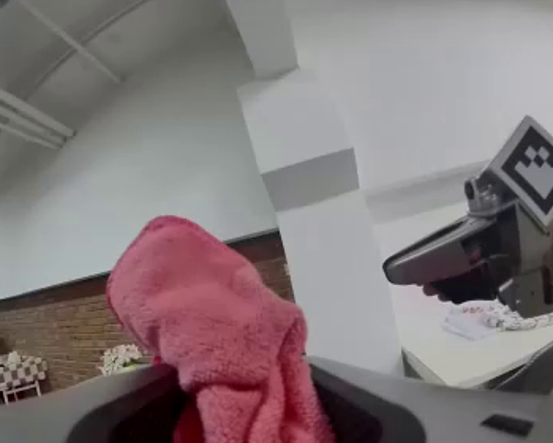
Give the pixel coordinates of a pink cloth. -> 229,377
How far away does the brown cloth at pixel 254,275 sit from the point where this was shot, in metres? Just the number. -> Brown cloth not found
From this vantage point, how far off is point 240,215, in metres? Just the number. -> 1.19
